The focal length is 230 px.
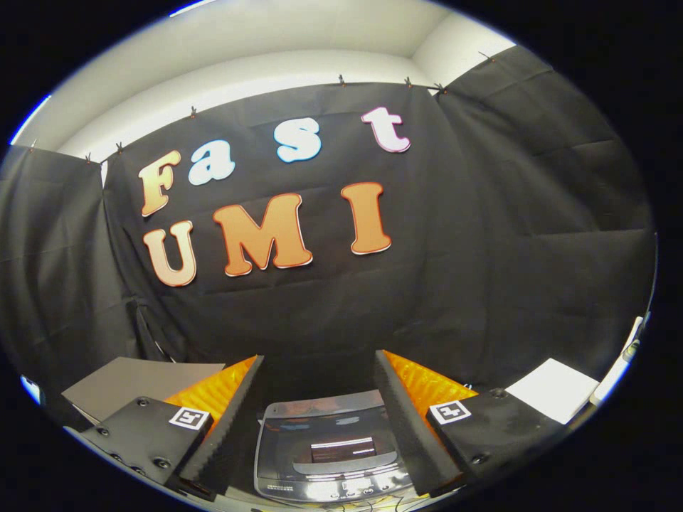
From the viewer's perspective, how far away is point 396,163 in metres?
0.90

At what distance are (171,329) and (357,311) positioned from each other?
952 millimetres

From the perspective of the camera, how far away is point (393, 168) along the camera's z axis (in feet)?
2.96

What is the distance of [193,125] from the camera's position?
783 millimetres

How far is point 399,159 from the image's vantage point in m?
0.90

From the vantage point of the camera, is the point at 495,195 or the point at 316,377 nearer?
the point at 495,195

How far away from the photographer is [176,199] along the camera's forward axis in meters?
0.81

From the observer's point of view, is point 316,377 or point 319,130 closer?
point 319,130

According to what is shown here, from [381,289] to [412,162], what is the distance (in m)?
0.65

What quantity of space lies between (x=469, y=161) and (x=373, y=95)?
609mm

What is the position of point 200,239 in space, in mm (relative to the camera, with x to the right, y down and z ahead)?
(-598, -85, 842)

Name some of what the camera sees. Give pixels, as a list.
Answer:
- thin light strip (228, 501)
- plain white room wall (261, 74)

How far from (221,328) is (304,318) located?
1.319ft

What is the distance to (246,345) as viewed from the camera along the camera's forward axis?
0.92m

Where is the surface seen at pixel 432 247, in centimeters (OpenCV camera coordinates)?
(39.2, -4.5, 93.5)

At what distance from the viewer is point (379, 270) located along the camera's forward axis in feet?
3.05

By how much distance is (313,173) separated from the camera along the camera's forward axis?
0.87m
